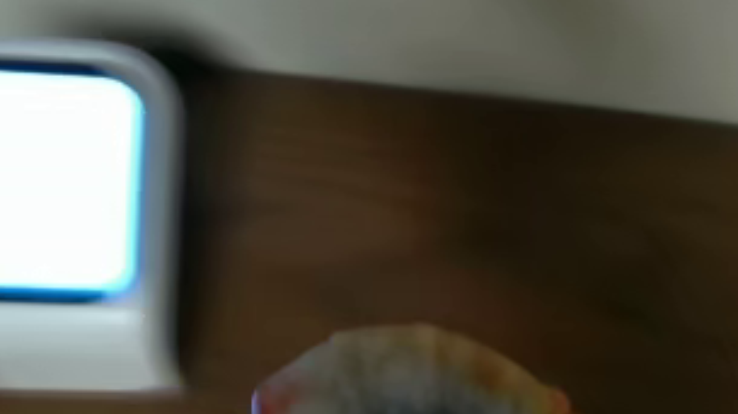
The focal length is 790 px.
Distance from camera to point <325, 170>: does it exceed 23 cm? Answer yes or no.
yes
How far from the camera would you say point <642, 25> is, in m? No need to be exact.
0.31
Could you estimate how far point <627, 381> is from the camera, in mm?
344
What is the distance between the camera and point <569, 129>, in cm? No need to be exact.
38
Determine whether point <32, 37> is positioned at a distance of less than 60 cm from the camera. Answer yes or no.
yes
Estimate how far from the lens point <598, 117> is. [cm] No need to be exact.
39
